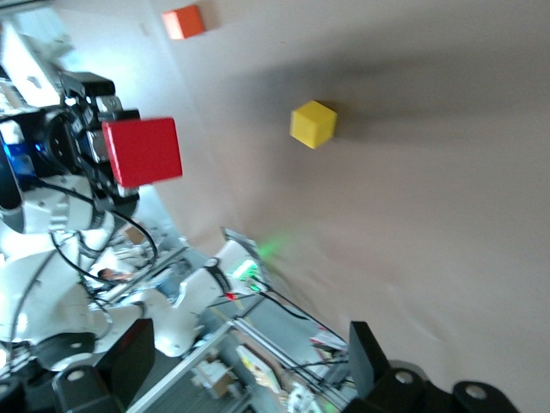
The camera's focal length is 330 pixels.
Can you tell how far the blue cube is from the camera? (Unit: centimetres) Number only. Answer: Not in the image
